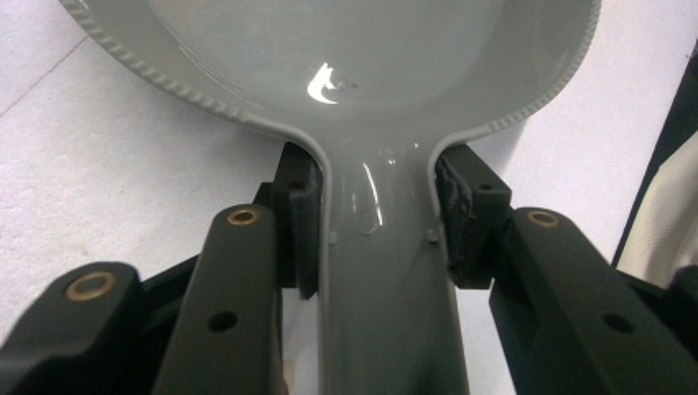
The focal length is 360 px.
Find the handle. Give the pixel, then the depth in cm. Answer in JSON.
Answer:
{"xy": [382, 272], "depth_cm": 8.8}

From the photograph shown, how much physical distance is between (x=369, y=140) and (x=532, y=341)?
66 mm

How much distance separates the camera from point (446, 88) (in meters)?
0.131

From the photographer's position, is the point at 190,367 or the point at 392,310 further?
the point at 392,310

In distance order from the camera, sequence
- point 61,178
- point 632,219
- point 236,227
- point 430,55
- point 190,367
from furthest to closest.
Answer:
point 632,219
point 430,55
point 61,178
point 236,227
point 190,367

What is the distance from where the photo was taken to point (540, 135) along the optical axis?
0.144m

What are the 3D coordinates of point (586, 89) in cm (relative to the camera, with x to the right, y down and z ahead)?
(10.3, -4.7, 15.4)

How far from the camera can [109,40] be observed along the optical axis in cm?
8.3

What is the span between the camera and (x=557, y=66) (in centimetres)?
11.3

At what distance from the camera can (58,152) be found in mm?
105

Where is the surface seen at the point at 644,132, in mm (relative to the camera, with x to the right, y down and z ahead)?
(131, -29, 157)

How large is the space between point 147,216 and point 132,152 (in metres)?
0.021

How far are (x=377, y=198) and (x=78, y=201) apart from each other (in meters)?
0.087

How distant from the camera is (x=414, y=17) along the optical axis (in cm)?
13.5

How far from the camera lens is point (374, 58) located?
0.415 ft

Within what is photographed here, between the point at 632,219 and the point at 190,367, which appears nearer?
the point at 190,367

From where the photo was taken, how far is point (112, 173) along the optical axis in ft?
0.353

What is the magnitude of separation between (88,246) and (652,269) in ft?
1.003
